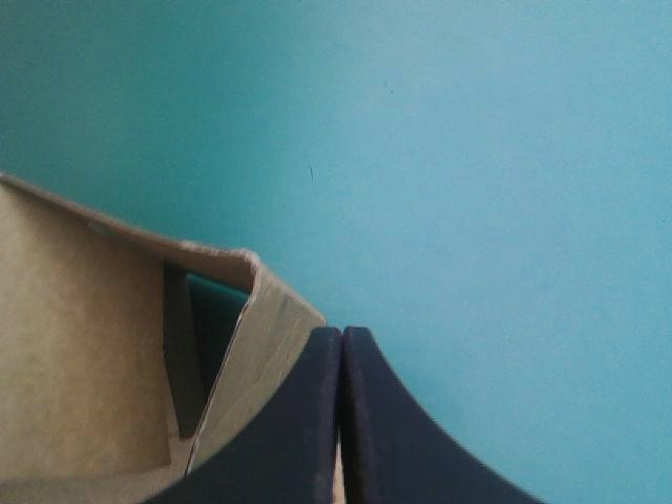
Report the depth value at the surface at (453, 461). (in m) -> 0.069 metres
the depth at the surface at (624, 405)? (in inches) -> 12.6 inches
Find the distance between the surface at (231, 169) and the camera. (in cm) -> 38.7 centimetres
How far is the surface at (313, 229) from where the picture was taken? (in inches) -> 14.6 inches
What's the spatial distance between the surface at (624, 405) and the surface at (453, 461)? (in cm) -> 30.7 centimetres
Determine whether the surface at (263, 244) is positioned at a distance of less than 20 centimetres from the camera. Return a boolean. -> False
